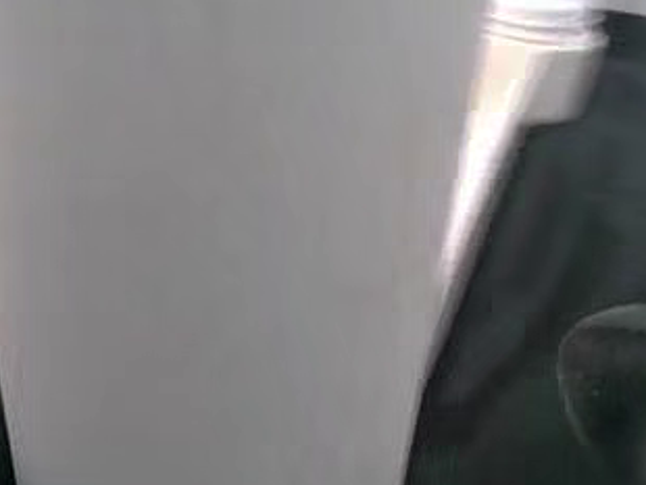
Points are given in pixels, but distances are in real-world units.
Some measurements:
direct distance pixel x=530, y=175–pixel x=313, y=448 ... 11.2 inches
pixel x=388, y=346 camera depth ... 2.3 inches
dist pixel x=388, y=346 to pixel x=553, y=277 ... 8.8 inches
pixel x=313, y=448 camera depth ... 2.3 inches
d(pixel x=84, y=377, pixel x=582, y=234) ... 10.4 inches
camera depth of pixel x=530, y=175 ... 13.0 inches
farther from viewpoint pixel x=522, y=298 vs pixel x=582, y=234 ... Pixel x=582, y=234
